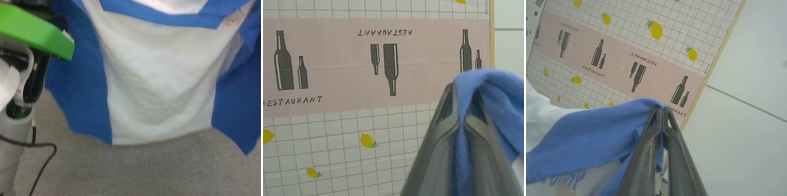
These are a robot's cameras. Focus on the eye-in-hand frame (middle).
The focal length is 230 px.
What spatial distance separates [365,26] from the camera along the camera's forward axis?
768mm

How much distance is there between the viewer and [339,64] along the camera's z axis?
79.3 centimetres

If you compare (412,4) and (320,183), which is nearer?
(412,4)

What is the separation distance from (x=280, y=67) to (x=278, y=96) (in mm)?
91

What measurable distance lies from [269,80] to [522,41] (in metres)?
1.02

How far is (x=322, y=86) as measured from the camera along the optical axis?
31.74 inches

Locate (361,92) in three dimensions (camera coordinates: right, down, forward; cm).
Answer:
(-10.2, -2.2, 81.7)

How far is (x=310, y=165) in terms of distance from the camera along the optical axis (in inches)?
34.04

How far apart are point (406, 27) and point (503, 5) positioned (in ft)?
1.67

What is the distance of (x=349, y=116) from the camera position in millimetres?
834

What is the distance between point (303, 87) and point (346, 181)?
35.4cm

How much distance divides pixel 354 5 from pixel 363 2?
0.101 feet

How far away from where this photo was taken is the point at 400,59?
0.80 m

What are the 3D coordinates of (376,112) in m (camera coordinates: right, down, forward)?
(-0.056, 0.048, 0.835)

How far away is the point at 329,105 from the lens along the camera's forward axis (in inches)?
32.35

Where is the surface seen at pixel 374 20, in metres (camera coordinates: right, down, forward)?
(-0.063, -0.255, 0.765)

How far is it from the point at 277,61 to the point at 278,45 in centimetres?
5.0

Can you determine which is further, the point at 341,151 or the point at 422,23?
the point at 341,151

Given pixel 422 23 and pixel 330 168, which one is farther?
pixel 330 168

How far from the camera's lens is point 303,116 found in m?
0.83

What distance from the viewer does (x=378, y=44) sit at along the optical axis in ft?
2.57
